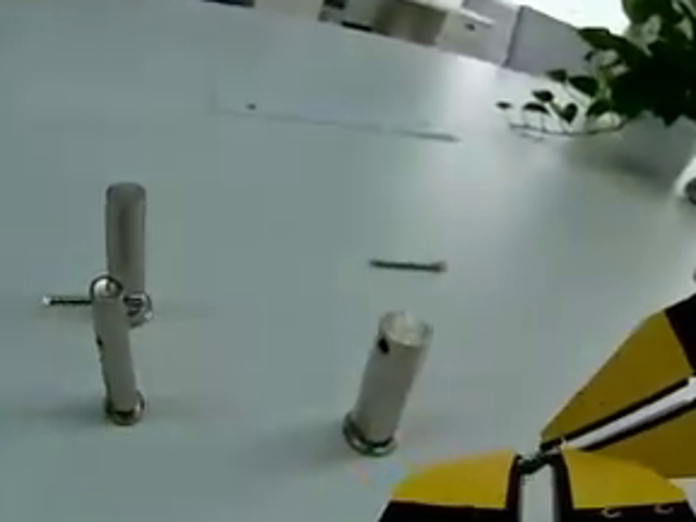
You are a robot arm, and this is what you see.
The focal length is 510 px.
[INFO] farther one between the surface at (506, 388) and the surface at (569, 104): The surface at (569, 104)
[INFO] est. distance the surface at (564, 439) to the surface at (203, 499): 13.3 cm
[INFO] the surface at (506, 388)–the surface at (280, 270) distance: 14.5 cm
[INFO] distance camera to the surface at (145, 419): 19.7 cm
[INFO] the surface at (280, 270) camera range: 30.2 cm
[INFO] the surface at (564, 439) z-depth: 12.4 cm
